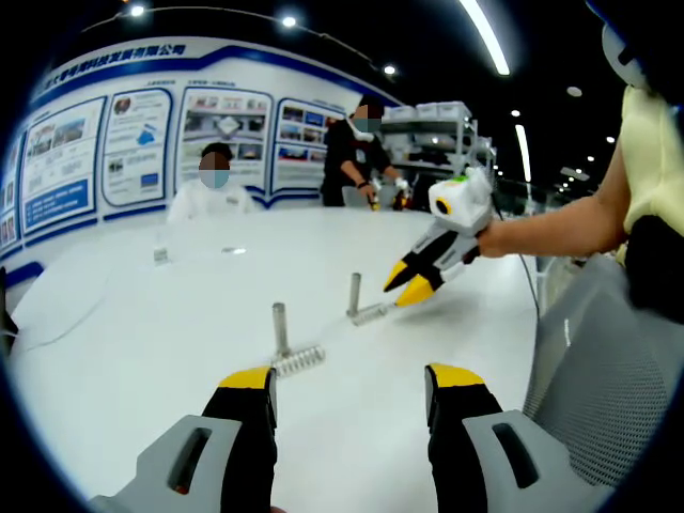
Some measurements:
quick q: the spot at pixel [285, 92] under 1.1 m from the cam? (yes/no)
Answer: no
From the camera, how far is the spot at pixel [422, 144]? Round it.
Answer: approximately 318 cm
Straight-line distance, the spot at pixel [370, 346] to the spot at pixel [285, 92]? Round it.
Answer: approximately 263 cm
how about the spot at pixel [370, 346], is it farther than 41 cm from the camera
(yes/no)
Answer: no
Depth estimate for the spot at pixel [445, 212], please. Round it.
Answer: approximately 27 cm
